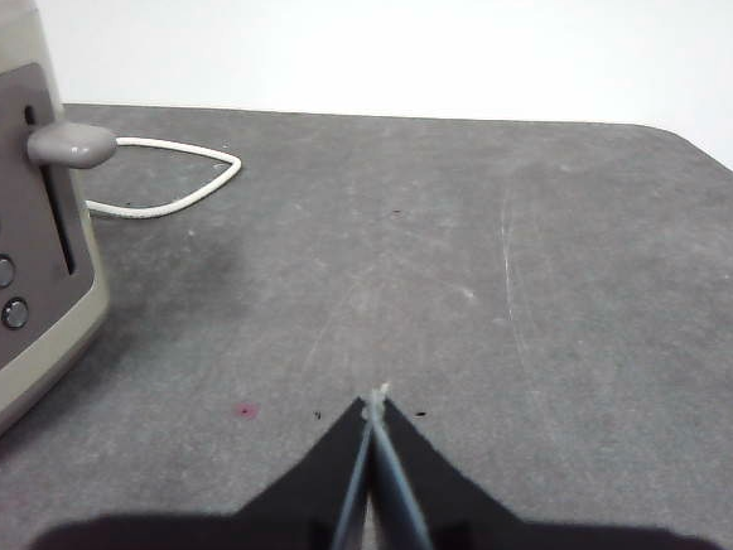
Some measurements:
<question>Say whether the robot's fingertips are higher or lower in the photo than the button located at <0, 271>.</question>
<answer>lower</answer>
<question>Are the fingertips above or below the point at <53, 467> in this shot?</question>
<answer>above</answer>
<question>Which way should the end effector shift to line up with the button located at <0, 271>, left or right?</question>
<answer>left</answer>
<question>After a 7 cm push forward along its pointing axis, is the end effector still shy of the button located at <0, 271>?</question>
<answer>yep</answer>
